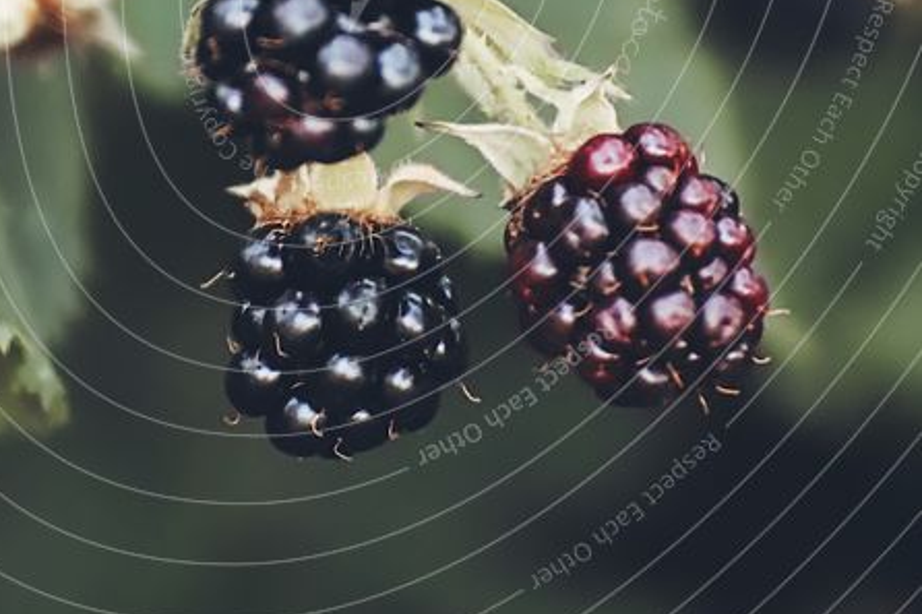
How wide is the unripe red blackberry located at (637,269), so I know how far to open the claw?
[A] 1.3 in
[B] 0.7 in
B

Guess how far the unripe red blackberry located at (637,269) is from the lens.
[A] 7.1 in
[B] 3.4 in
A

